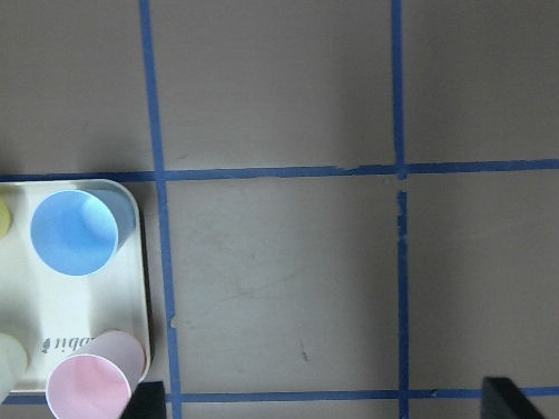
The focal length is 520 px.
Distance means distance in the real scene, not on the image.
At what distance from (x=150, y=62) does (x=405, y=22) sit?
0.246m

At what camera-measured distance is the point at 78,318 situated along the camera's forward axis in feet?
1.754

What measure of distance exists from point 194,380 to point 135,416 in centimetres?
44.4

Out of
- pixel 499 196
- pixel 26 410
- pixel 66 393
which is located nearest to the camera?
pixel 66 393

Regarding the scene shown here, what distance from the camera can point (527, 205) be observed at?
51.1 cm

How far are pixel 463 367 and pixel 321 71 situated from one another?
336 millimetres

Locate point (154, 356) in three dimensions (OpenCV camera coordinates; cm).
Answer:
(-13.1, 15.4, 54.3)

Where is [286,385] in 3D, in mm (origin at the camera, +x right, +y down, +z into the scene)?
(8, 185, 545)

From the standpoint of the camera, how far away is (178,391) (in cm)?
54.9

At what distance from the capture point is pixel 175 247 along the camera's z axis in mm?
525

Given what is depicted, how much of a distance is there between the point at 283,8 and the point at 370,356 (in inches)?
14.14

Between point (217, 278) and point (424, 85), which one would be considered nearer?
point (424, 85)

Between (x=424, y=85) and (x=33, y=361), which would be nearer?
(x=424, y=85)

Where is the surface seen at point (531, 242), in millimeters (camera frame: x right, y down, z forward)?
(252, 33, 517)

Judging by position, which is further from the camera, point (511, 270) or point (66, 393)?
point (511, 270)

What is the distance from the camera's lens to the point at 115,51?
497mm

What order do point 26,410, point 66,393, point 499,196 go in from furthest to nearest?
point 26,410, point 499,196, point 66,393

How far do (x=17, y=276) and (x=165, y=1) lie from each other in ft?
1.028

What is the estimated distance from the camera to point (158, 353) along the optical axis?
1.780 ft

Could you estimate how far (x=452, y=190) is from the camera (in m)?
0.510

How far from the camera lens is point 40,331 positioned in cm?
53.7

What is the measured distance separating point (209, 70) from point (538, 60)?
0.314 meters

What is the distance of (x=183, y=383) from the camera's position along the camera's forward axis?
0.547 m
